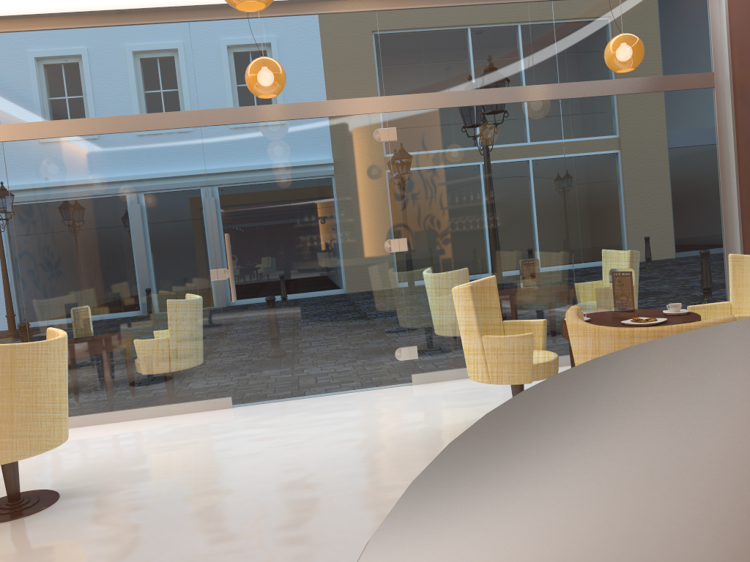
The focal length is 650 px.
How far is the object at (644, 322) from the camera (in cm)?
410.7
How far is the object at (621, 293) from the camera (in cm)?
438.4
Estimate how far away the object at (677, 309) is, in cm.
434.4
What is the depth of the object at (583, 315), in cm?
444.1
